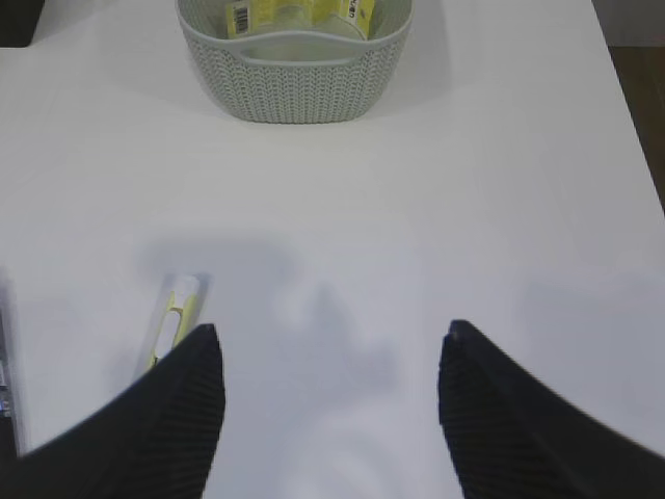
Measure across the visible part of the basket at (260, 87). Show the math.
True span ≈ 13.0 cm
Opposite edges: (195, 61), (396, 61)
Span in the image = 396 - 195 = 201 px
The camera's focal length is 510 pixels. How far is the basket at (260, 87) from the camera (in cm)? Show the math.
Depth = focal length * true span / span in the image = 510 * 13.0 / 201 = 33.0 cm
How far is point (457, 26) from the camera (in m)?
0.439
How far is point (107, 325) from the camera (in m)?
0.312
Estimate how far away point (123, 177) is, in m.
0.360
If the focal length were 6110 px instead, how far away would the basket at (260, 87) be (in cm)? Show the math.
Depth = focal length * true span / span in the image = 6110 * 13.0 / 201 = 395.2 cm
